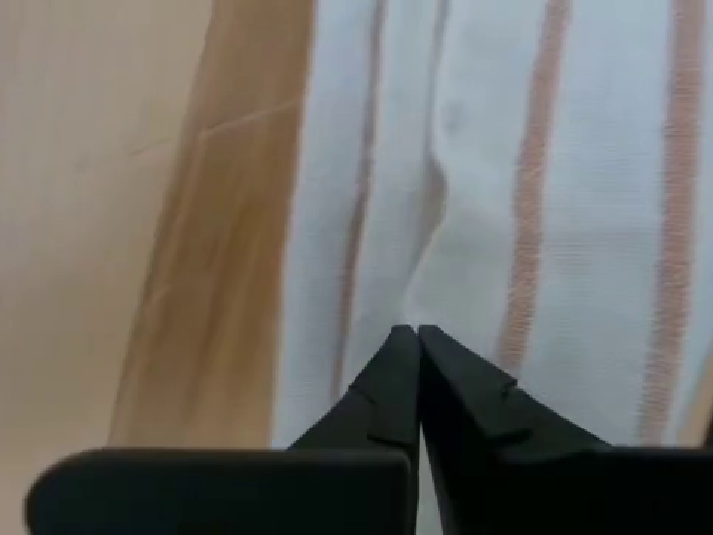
[request] Pick the nearer of the spot at column 577, row 216 and the spot at column 66, row 257.
[reply] the spot at column 66, row 257
[request] Which object lies further away from the lens, the spot at column 46, row 112 or the spot at column 538, row 335?
[reply] the spot at column 538, row 335
[request] Compute the depth of the spot at column 507, row 424 in camera coordinates.
[reply] ~2.5 in
[request] So how far away from us is the spot at column 462, row 248 in this picture?
[reply] ~4.8 in
[request] How far from the spot at column 46, row 112 is the spot at column 66, row 257?
[reply] ~1.1 in
